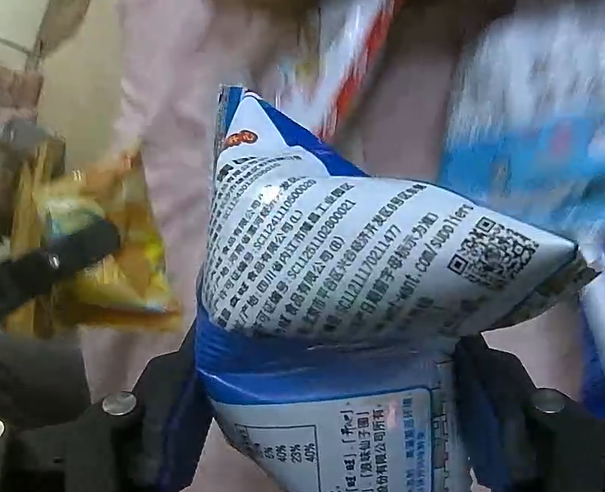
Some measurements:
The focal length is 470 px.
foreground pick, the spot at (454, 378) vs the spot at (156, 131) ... The spot at (454, 378)
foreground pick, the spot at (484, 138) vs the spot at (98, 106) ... The spot at (484, 138)
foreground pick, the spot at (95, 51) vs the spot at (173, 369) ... The spot at (173, 369)
